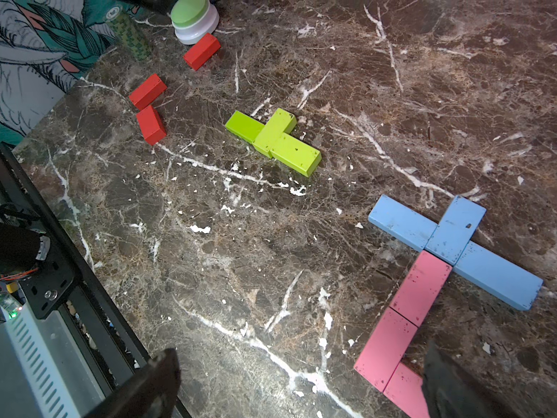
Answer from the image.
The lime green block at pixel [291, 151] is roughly 33 millimeters across.
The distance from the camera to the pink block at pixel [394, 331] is 217 millimeters.
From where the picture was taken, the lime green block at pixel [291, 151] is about 302 millimeters away.
